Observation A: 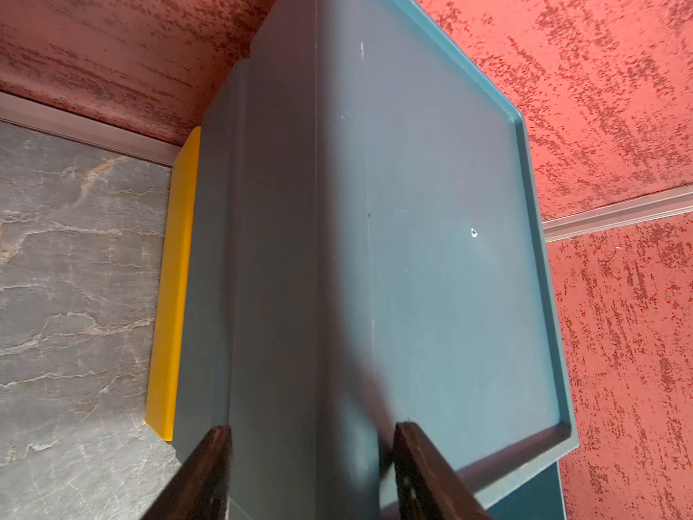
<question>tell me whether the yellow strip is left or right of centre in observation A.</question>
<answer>left</answer>
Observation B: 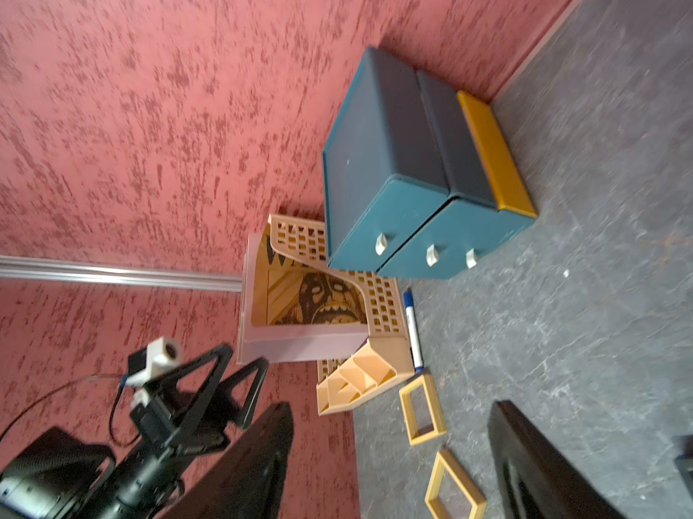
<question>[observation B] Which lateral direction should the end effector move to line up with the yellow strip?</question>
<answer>right</answer>
